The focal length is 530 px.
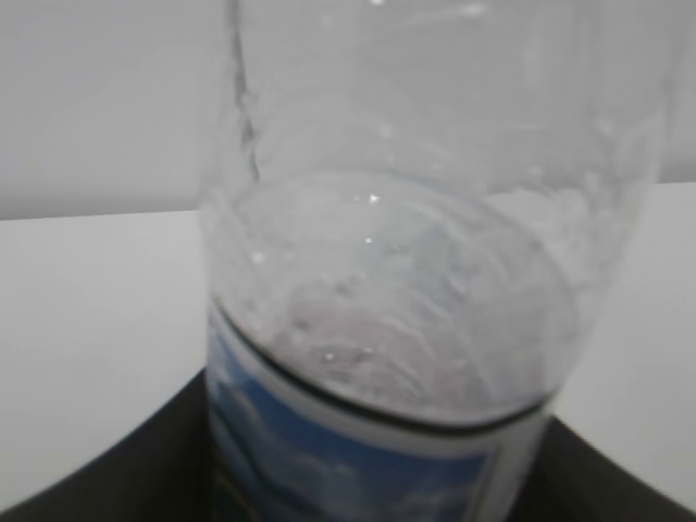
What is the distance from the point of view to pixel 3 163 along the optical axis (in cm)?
34.3

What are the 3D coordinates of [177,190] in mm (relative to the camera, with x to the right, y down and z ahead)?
(-115, -35, 362)

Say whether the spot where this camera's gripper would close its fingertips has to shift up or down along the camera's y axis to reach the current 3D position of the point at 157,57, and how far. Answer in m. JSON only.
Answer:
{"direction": "up", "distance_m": 0.139}

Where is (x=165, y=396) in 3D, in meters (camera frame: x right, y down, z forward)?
(-0.077, 0.065, 0.228)

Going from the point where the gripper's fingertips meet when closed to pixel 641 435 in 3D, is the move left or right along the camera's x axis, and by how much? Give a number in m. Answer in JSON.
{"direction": "right", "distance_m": 0.111}

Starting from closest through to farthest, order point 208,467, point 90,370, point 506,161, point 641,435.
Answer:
point 208,467, point 641,435, point 90,370, point 506,161

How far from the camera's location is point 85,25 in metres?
0.298

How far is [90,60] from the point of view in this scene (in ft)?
1.013

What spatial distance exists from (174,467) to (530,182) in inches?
14.46

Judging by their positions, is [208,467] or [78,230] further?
[78,230]

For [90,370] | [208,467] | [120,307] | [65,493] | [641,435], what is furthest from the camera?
[120,307]

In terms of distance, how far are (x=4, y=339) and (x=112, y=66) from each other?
0.525 ft

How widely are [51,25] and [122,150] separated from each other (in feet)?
0.258

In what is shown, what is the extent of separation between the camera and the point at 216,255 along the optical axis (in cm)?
31.4

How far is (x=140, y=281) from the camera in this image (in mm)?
296

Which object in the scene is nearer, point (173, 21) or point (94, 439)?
point (94, 439)

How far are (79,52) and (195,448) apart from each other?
0.290 metres

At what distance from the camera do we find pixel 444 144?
374 mm

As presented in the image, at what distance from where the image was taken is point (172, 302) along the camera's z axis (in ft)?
0.917

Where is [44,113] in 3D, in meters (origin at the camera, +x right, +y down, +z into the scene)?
(-0.183, -0.078, 0.326)

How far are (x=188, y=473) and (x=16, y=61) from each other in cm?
30.9

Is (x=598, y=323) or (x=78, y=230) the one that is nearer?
(x=598, y=323)

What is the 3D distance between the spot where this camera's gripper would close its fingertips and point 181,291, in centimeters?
19.0

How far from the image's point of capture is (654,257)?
30.7 centimetres

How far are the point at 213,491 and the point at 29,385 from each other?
0.180 m

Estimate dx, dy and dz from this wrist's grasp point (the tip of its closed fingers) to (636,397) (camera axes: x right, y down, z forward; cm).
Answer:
(11.8, 3.3, 10.4)

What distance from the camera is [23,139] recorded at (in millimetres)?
335
